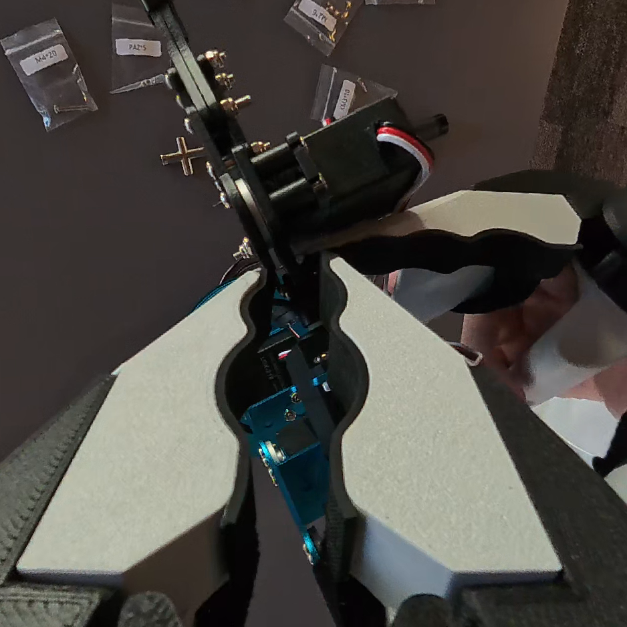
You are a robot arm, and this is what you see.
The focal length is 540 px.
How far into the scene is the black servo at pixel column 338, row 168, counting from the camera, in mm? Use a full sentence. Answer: Along the camera's viewing axis, the black servo at pixel column 338, row 168 is 133mm out.
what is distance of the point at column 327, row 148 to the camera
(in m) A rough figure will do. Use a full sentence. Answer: The distance from the camera to the point at column 327, row 148 is 0.13m.
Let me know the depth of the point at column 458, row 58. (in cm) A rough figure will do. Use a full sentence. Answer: From the lens, the point at column 458, row 58 is about 43cm away.
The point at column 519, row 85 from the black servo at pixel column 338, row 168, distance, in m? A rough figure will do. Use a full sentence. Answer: The segment joining the point at column 519, row 85 and the black servo at pixel column 338, row 168 has a length of 0.39m.
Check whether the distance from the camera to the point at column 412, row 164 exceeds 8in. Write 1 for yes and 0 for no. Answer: 0
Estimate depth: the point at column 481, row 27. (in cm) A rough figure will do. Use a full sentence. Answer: The estimated depth of the point at column 481, row 27 from the camera is 43cm.
